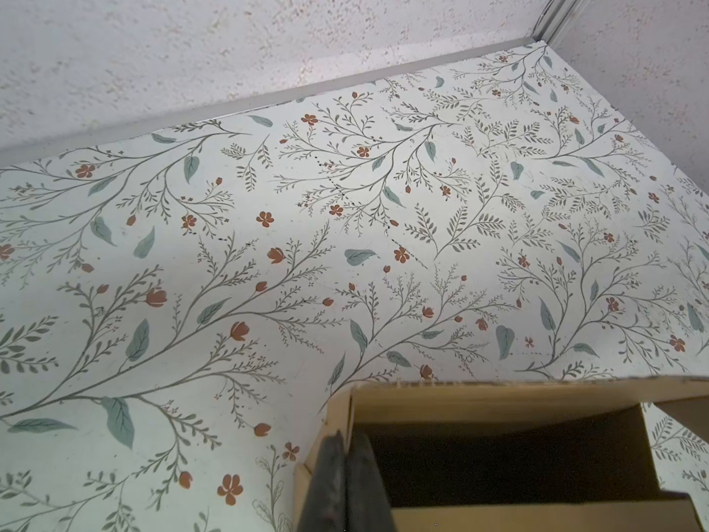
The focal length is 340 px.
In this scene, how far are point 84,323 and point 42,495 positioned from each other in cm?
10.7

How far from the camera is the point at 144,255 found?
290mm

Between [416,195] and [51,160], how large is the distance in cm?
36.2

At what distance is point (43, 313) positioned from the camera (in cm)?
25.6

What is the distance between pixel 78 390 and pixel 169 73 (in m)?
0.305

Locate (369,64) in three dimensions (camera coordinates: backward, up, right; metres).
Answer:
(-0.476, 0.269, 0.021)

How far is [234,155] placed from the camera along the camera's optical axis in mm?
354

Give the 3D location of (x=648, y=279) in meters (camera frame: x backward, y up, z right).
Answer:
(-0.398, -0.015, 0.344)

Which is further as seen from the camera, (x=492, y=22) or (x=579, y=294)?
(x=492, y=22)

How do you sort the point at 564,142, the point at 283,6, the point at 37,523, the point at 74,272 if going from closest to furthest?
the point at 37,523, the point at 74,272, the point at 283,6, the point at 564,142

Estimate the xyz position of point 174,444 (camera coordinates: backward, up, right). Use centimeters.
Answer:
(-23.8, -11.8, -12.8)

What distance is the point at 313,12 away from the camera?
39.1 centimetres

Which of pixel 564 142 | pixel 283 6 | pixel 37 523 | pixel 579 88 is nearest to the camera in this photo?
pixel 37 523

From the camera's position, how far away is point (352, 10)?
41.6 cm

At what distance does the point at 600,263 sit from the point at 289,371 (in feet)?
1.204

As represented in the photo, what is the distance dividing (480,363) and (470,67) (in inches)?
16.77

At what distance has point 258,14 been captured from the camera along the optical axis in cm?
36.2

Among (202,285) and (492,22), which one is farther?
(492,22)

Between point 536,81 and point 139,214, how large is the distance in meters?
0.587

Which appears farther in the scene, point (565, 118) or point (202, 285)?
point (565, 118)

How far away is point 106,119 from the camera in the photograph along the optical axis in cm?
35.8

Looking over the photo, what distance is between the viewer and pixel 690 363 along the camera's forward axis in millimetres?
358

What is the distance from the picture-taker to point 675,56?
0.519m
